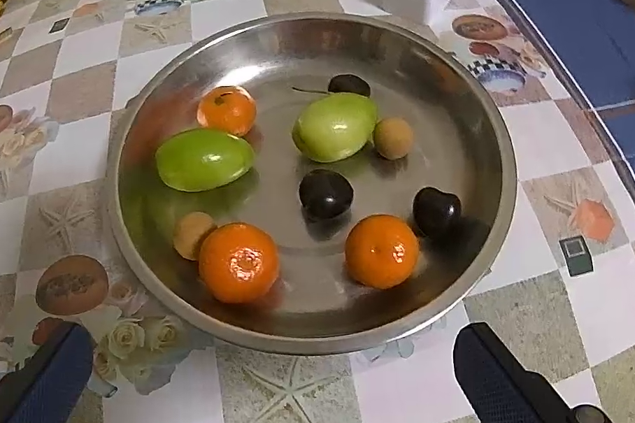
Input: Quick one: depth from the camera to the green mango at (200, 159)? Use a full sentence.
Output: Along the camera's viewing axis, the green mango at (200, 159) is 241 millimeters out.
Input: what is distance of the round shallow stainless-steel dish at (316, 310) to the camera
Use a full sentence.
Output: The round shallow stainless-steel dish at (316, 310) appears at a camera distance of 217 millimeters.
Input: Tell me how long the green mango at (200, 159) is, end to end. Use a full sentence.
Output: From one end to the other, the green mango at (200, 159) is roughly 57 millimeters.
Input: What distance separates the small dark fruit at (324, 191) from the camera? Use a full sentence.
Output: The depth at the small dark fruit at (324, 191) is 226 millimeters.
